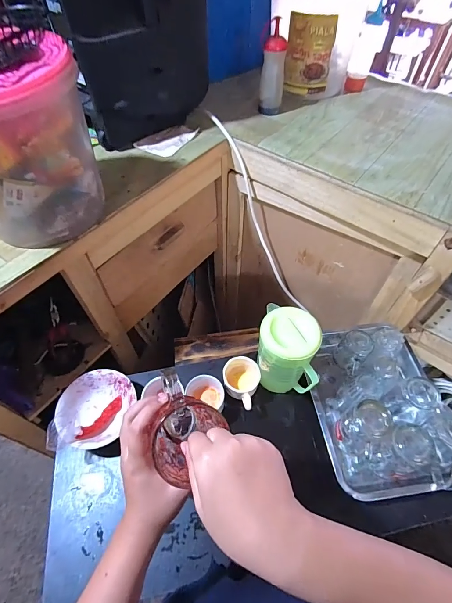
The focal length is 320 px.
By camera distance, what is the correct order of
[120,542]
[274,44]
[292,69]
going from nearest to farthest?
1. [120,542]
2. [274,44]
3. [292,69]

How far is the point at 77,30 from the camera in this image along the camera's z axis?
562 mm

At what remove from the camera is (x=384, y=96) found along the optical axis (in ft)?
2.925

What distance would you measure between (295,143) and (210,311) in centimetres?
57.5

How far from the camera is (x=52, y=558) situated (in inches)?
21.16

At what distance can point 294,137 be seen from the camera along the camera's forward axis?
76.9cm

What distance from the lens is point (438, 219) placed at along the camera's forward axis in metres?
0.600

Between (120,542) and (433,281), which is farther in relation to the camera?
(433,281)

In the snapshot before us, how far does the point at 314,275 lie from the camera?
91.8cm

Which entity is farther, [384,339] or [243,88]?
[243,88]

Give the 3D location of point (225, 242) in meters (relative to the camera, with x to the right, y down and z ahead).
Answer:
(-0.002, -0.190, 1.020)

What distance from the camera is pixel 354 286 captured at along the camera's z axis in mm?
876

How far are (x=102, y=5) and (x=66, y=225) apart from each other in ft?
1.274

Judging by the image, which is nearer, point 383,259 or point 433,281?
point 433,281

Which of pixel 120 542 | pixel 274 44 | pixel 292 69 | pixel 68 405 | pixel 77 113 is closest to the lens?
pixel 120 542

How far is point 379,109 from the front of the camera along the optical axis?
2.775ft

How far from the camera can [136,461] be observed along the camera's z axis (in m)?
0.328

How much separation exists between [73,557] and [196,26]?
1.036m

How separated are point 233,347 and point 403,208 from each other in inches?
20.52

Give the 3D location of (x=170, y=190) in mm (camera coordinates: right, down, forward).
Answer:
(-123, -248, 712)

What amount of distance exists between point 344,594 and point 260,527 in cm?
7.5

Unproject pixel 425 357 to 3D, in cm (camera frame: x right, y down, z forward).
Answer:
(52.7, 14.8, 84.7)

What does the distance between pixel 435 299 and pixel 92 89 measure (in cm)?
87.5
